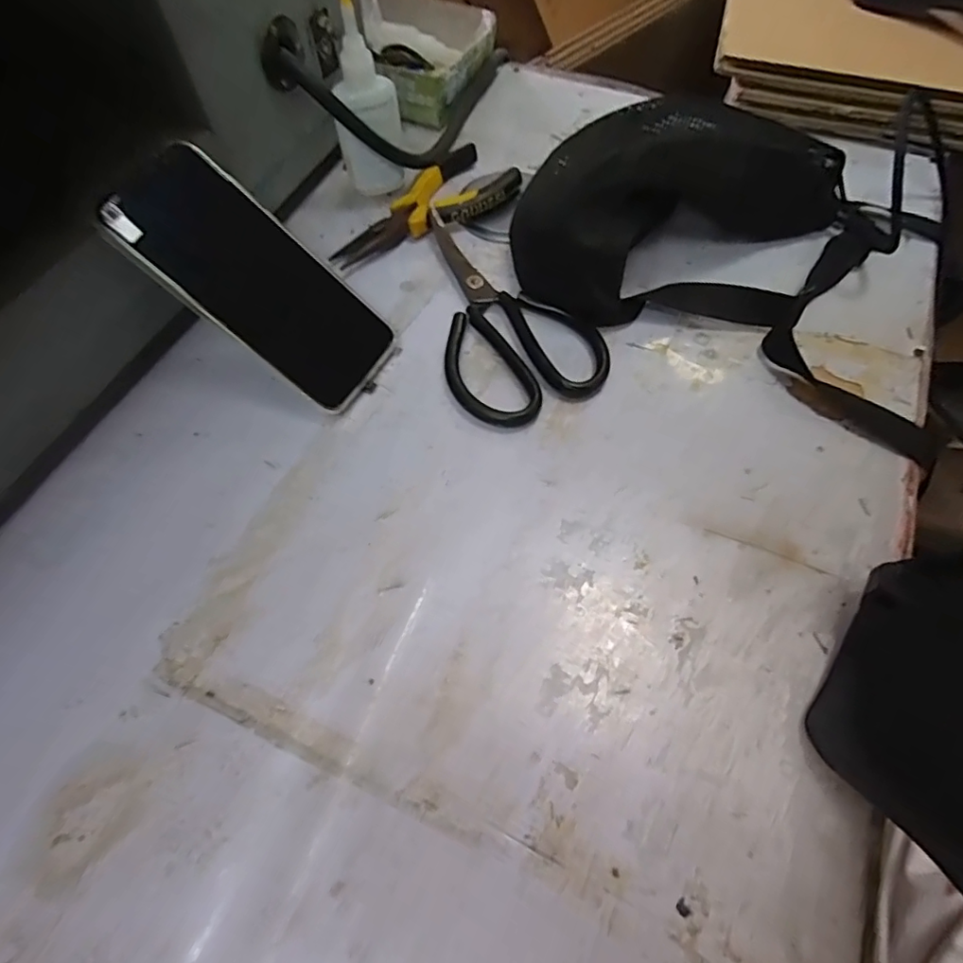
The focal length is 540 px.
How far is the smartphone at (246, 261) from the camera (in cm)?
32.1
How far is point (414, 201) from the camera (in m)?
0.398
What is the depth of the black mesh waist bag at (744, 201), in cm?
36.1
